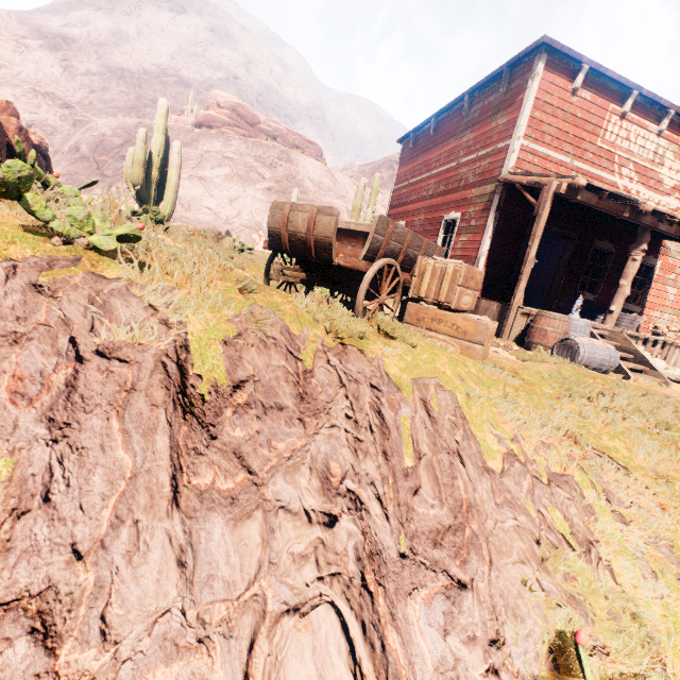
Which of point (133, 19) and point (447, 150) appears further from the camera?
point (133, 19)

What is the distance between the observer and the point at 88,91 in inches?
2386

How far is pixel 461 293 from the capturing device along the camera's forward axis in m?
4.49

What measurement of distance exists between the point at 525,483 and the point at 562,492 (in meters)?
0.36

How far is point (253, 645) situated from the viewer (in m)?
1.35

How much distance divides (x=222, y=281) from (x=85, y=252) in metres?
0.92

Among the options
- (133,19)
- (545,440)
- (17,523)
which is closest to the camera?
(17,523)

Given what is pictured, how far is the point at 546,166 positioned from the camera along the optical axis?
9062 millimetres

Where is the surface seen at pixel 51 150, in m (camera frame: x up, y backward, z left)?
(25.08, -44.97, 38.15)

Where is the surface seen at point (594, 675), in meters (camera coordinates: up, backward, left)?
(-1.75, -1.78, -1.33)

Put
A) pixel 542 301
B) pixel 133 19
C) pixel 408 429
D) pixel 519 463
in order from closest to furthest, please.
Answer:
pixel 408 429, pixel 519 463, pixel 542 301, pixel 133 19

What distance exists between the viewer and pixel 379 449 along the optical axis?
7.14 feet

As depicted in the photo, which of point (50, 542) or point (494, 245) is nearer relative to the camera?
point (50, 542)

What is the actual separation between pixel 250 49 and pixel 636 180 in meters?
96.7

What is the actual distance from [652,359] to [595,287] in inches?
128

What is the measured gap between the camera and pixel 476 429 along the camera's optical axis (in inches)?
112

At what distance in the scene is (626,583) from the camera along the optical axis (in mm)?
2328

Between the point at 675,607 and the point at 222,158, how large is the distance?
4233cm

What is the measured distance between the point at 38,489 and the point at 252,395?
95cm

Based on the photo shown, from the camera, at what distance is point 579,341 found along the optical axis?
642 centimetres

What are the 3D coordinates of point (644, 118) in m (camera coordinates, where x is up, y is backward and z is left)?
(6.15, -9.44, -8.45)

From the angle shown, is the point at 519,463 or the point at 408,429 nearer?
the point at 408,429

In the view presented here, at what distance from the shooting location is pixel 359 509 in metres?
1.87
